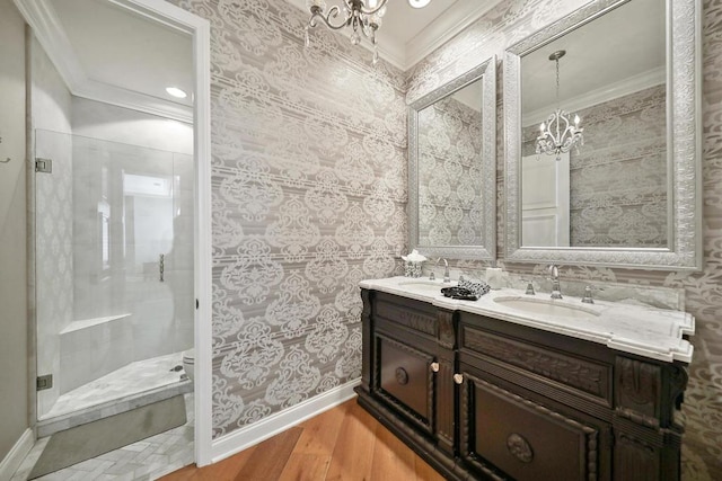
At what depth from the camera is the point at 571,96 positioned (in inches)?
55.5

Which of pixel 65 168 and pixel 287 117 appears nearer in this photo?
pixel 287 117

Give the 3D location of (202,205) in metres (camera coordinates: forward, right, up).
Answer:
(1.39, -0.84, 0.19)

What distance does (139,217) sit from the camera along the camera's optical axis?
102 inches

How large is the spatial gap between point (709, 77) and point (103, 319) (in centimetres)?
422

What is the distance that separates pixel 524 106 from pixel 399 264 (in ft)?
4.57

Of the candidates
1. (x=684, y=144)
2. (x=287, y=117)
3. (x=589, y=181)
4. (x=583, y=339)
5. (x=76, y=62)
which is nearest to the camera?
(x=583, y=339)

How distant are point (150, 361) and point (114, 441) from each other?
1.13 metres

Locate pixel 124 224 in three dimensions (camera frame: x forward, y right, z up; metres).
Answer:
(2.52, -2.27, 0.15)

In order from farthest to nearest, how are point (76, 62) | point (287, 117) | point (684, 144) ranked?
1. point (76, 62)
2. point (287, 117)
3. point (684, 144)

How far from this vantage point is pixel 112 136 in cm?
250

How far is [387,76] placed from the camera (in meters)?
2.20

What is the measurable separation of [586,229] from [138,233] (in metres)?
3.58

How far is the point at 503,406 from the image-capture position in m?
1.14

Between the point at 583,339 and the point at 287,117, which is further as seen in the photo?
the point at 287,117

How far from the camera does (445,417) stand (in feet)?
4.40

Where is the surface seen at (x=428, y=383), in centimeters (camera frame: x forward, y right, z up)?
(145, 37, -79)

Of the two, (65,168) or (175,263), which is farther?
(175,263)

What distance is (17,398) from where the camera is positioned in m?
1.47

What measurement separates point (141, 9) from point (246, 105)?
1.93ft

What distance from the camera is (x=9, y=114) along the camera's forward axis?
4.78 feet

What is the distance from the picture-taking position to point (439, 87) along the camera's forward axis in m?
2.03

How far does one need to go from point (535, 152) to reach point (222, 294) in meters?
1.97
